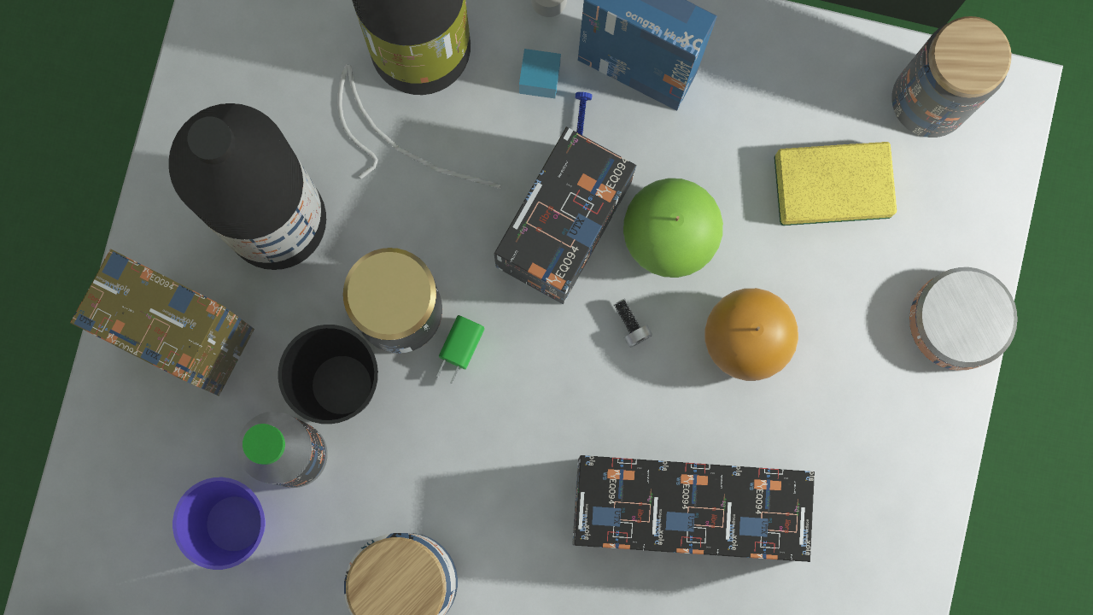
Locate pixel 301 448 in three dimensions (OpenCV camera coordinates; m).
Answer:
(-0.188, 0.108, 1.343)

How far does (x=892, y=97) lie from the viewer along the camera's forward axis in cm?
151.0

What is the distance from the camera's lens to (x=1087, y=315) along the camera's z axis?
2224 millimetres

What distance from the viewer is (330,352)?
57.59 inches

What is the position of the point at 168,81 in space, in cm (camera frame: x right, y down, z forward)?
(-32.8, -19.6, 151.6)

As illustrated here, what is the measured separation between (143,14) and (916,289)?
119.3 cm

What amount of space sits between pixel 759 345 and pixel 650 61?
9.73 inches

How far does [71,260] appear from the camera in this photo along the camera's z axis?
222.1cm

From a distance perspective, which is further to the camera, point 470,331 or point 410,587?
point 470,331

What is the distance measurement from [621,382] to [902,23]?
0.981m

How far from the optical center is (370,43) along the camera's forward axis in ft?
4.646

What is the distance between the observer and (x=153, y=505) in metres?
1.469

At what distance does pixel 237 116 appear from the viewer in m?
1.247

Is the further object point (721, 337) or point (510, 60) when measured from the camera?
point (510, 60)

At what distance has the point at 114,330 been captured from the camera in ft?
4.368

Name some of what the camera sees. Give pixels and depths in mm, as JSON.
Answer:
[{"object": "bolt", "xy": [581, 109], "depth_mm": 1506}, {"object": "box", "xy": [646, 43], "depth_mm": 1376}]

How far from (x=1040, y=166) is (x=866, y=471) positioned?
1.005ft

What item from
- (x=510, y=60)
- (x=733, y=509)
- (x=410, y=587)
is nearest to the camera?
(x=410, y=587)
